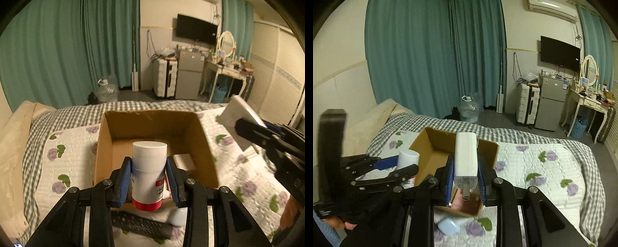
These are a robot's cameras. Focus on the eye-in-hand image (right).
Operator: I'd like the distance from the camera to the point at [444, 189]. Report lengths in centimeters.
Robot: 7.3
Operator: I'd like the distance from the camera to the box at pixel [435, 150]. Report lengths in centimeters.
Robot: 40.6
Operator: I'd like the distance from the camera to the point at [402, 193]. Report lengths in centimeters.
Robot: 6.2
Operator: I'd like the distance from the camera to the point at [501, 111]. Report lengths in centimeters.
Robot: 210.0
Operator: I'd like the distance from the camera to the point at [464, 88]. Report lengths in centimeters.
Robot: 219.1
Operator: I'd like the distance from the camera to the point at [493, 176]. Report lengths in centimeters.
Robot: 8.5
